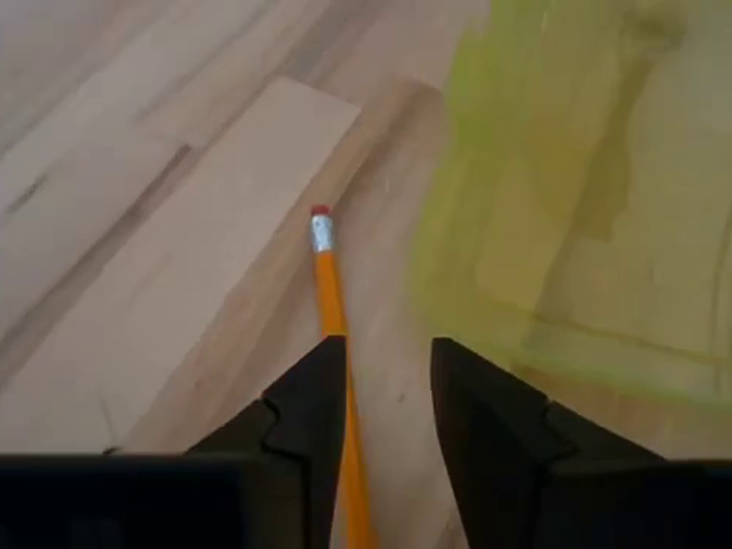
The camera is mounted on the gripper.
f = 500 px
Prompt: Please compare the point at (5,124) and the point at (84,334) and say which is nearer to the camera.
Response: the point at (84,334)

Prompt: Can you see whether the point at (55,226) or the point at (453,464) is farther from the camera?
Response: the point at (55,226)

Prompt: Would you say the point at (194,412) lies more than 90 millimeters from where the camera is?
Response: yep

Prompt: distance the point at (715,389) and the point at (5,124)
Response: approximately 281 millimeters

Prompt: The point at (715,389) is how far from the camera?
Response: approximately 156 millimeters

Prompt: distance from camera to the point at (141,400)?
Response: approximately 149 millimeters

Prompt: Tell me the distance between the point at (141,400) and the point at (194,412).
Response: approximately 17 millimeters

